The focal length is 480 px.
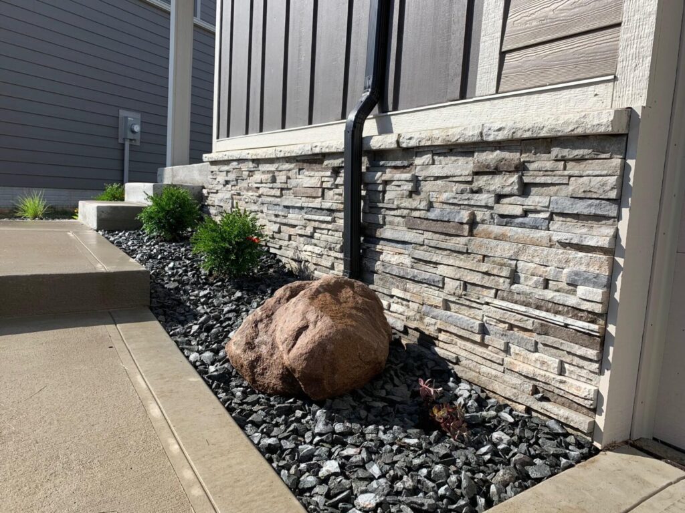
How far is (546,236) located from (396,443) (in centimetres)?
109

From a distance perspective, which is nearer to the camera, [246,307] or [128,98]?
[246,307]

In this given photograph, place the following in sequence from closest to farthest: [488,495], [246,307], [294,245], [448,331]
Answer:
[488,495] → [448,331] → [246,307] → [294,245]

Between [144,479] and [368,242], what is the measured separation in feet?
6.33

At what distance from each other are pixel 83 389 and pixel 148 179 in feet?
26.6

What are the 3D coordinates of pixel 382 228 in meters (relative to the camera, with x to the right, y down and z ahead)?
(0.25, -0.18, 3.02)

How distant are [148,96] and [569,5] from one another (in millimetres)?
8893

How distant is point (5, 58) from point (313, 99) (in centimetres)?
631

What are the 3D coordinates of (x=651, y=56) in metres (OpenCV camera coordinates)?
(1.15, -0.75, 1.80)

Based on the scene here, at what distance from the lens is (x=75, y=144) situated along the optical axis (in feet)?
27.3

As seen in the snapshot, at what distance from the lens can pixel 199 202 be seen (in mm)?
5527

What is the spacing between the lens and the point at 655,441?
2064 millimetres

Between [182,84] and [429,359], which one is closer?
[429,359]

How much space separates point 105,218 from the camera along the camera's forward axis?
531 centimetres

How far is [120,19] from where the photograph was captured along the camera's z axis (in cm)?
869

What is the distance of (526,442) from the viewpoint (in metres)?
1.99

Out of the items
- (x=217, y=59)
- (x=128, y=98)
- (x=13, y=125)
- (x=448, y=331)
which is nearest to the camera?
(x=448, y=331)

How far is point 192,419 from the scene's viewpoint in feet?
6.54

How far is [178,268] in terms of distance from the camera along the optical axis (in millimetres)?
3959

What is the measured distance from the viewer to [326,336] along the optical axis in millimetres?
2133

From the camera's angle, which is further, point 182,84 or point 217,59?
point 182,84

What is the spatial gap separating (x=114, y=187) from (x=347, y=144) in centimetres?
520

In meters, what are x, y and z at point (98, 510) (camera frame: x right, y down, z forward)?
(-0.73, 0.77, 1.45)
